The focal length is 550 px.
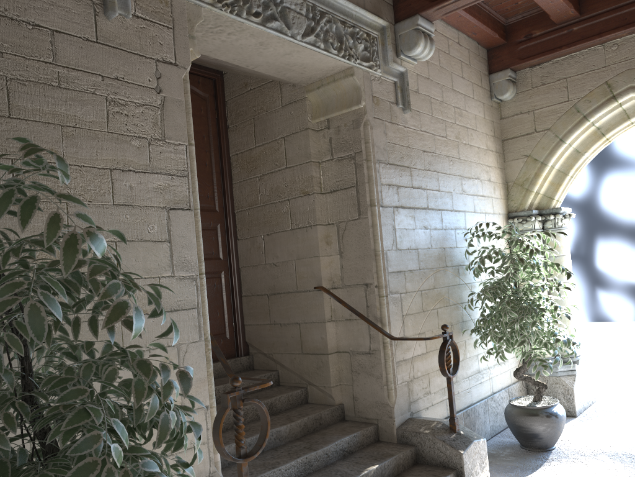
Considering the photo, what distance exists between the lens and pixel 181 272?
87.0 inches

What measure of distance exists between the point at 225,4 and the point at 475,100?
263 centimetres

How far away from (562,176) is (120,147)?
3.86 meters

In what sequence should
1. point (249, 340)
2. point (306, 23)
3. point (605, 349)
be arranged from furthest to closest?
point (605, 349)
point (249, 340)
point (306, 23)

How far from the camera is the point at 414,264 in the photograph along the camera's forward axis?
3560mm

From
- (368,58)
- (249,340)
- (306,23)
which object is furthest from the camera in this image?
(249,340)

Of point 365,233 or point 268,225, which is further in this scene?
point 268,225

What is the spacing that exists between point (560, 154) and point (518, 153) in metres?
0.34

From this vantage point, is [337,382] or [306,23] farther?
[337,382]

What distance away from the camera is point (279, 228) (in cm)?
369

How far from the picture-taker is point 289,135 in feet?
11.8

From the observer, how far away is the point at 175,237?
2.20 m

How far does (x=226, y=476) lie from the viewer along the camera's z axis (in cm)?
262

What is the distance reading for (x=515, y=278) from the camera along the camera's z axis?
141 inches

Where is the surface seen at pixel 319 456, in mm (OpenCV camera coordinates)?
(8, 1015, 2908)

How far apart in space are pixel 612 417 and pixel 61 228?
4612 millimetres

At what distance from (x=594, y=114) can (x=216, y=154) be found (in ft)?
9.74

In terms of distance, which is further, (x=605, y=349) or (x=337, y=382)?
(x=605, y=349)

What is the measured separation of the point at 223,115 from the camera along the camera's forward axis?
3.98m

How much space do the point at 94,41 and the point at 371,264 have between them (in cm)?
191

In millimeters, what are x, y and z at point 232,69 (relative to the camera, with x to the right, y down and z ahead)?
(-556, -1264, 3579)

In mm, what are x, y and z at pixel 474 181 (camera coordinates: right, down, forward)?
(1244, -657, 4348)

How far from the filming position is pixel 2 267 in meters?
0.98
